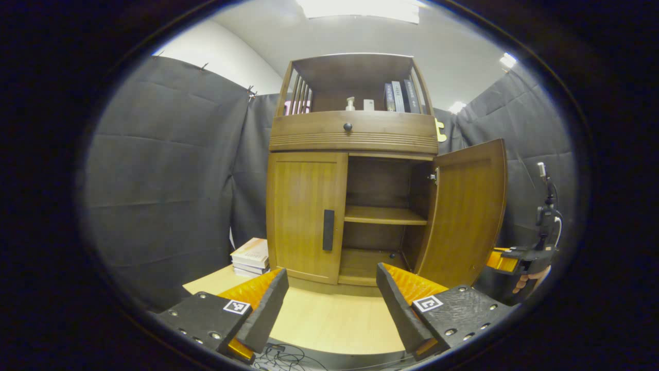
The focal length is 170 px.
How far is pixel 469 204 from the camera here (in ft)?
0.847

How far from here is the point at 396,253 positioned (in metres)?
0.787

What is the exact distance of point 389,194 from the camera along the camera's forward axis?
2.714 ft

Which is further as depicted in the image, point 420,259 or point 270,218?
point 270,218

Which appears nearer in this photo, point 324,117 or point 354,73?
point 324,117

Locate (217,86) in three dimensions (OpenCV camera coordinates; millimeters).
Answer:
(-884, -899, 823)

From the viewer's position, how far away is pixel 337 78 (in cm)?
75.1

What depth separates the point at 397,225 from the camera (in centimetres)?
82.0

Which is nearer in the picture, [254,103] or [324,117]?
[324,117]

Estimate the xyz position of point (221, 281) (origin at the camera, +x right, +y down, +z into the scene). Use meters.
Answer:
(-0.493, 0.486, 0.510)

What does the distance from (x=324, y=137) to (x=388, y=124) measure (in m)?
0.217

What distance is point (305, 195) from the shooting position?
1.792ft

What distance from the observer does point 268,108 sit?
1.189m

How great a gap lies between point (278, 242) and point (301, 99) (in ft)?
2.692

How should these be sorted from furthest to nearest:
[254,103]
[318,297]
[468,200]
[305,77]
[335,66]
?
[254,103] > [305,77] > [335,66] > [318,297] > [468,200]

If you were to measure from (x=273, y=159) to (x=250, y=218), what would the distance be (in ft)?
2.521

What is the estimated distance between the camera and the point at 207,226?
2.781 feet

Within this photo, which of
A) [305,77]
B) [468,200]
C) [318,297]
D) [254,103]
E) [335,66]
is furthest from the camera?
[254,103]

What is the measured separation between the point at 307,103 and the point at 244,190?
2.715 ft

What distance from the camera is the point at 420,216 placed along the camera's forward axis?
0.535 meters

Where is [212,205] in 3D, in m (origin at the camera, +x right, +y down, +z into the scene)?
(-0.792, 0.143, 0.907)

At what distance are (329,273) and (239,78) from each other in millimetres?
2123

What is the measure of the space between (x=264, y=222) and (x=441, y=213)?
3.635 feet
